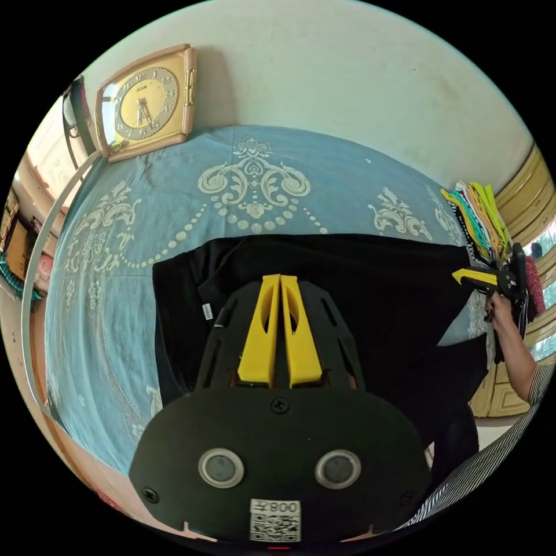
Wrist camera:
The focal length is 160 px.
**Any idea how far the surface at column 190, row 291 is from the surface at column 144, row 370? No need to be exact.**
Around 0.20m, point to point.

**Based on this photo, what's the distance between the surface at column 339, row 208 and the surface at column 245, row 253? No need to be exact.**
Estimated: 0.30m.

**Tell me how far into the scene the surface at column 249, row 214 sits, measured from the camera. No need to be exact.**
The depth is 0.36m.

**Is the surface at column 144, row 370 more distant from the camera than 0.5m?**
No

